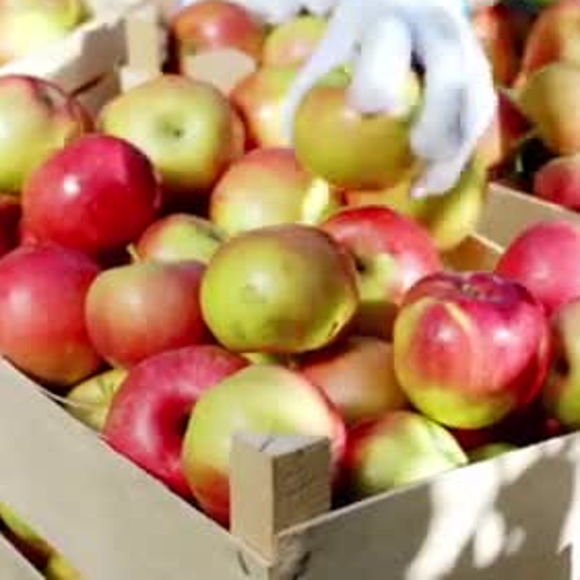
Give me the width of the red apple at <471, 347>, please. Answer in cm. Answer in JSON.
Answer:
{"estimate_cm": 8}
